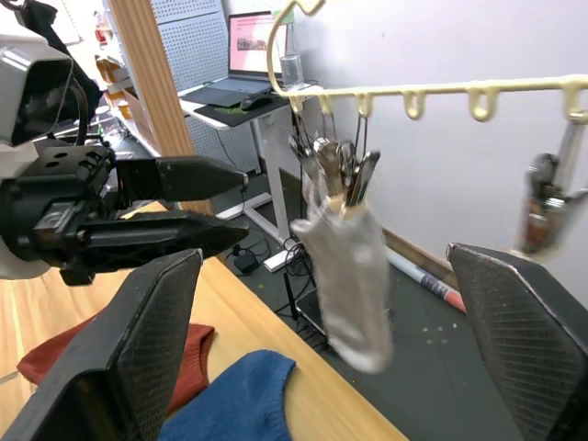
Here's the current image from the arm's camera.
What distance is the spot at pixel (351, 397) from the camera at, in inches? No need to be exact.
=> 12 inches.
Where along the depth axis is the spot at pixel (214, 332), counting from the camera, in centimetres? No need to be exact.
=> 38 centimetres.
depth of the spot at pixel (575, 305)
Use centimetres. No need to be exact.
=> 7 centimetres.
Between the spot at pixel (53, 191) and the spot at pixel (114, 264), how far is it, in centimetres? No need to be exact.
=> 4 centimetres.
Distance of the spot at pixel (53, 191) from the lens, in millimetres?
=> 155 millimetres.
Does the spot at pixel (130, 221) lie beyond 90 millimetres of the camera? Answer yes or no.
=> Yes.
